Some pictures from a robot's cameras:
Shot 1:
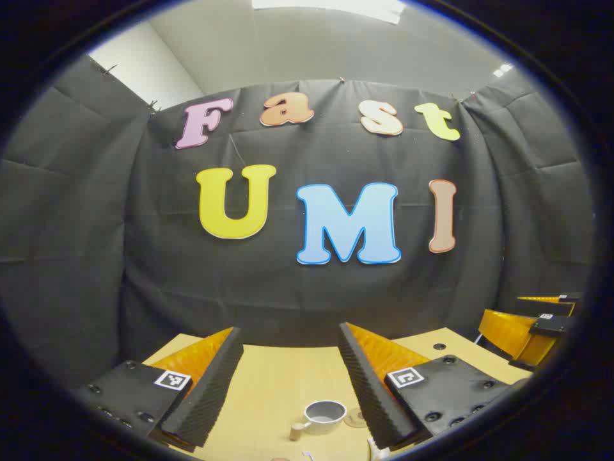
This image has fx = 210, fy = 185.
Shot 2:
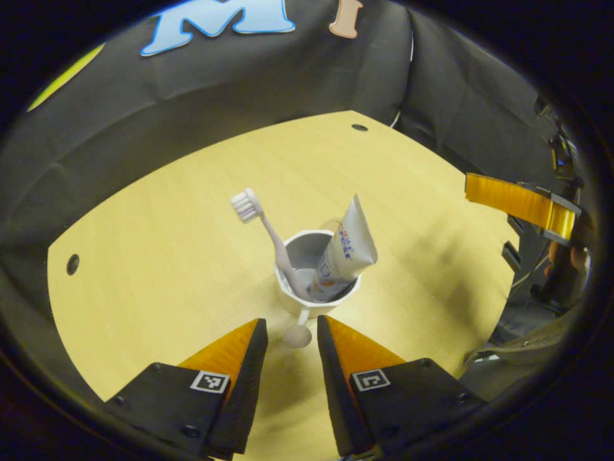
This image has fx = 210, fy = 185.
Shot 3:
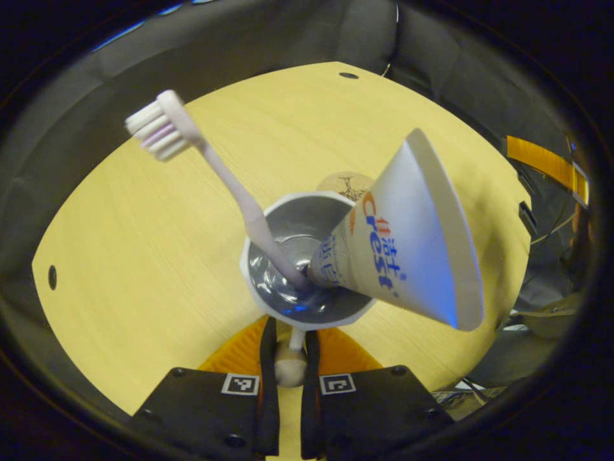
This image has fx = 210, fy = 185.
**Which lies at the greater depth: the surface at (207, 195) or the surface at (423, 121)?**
The surface at (423, 121).

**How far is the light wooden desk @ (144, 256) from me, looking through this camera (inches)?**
Around 7.3 inches.

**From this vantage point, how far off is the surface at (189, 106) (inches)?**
Around 12.0 inches.

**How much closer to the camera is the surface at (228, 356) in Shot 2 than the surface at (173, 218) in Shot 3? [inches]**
4.9 inches.

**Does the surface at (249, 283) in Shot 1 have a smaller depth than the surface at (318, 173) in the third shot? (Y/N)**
N.

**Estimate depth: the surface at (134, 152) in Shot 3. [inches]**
Around 10.1 inches.

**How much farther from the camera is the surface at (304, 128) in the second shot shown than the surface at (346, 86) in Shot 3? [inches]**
6.8 inches.

